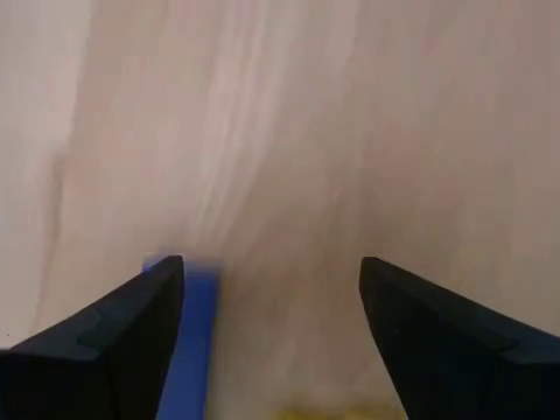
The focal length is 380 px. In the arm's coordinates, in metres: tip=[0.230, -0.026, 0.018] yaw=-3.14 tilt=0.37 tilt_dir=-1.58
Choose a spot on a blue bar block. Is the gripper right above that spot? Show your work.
Blue bar block: at (184, 389)
Spot straight below the gripper: (264, 268)
Gap right in the image ≈ -0.029 m
Gap up in the image ≈ -0.044 m
Image right, in the arm's axes = (cos(yaw), sin(yaw)) = (cos(-3.14), sin(-3.14)) = (-1.000, -0.002)
Image up, in the arm's axes = (-sin(yaw), cos(yaw)) = (0.002, -1.000)
Move = gap right × image right + gap up × image up = -0.029 × (-1.000, -0.002) + (-0.044) × (0.002, -1.000) = (0.029, 0.044) m
New position = tip + move = (0.230, -0.026) + (0.029, 0.044) = (0.259, 0.018) m
Length of the move = √(0.029² + 0.044²) = 0.053 m
Lined up (within 0.02 m)? 0.053 ≥ 0.02, so no
